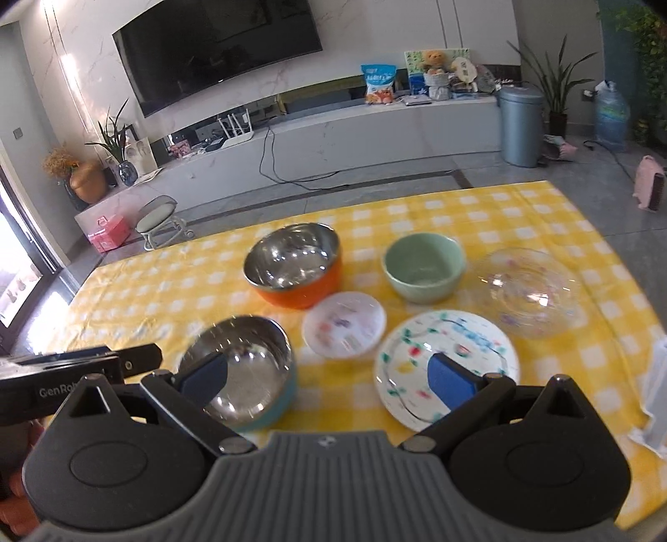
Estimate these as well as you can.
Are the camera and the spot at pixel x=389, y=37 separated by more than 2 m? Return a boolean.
False

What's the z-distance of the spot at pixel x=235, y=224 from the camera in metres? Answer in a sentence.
The spot at pixel x=235, y=224 lies at roughly 1.49 m from the camera.

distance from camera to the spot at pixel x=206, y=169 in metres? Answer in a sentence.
The spot at pixel x=206, y=169 has a depth from the camera of 1.65 m.

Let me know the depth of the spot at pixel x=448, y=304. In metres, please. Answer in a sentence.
The spot at pixel x=448, y=304 has a depth from the camera of 0.35 m.

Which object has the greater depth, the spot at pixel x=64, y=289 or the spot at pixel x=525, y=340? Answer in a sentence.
In this photo, of the spot at pixel x=64, y=289 and the spot at pixel x=525, y=340, the more distant one is the spot at pixel x=64, y=289.

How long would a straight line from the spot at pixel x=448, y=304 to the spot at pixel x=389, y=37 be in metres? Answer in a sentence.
The direct distance between the spot at pixel x=448, y=304 and the spot at pixel x=389, y=37 works out to 1.64 m.

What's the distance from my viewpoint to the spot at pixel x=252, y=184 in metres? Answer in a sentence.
The spot at pixel x=252, y=184 has a depth from the camera of 1.70 m.

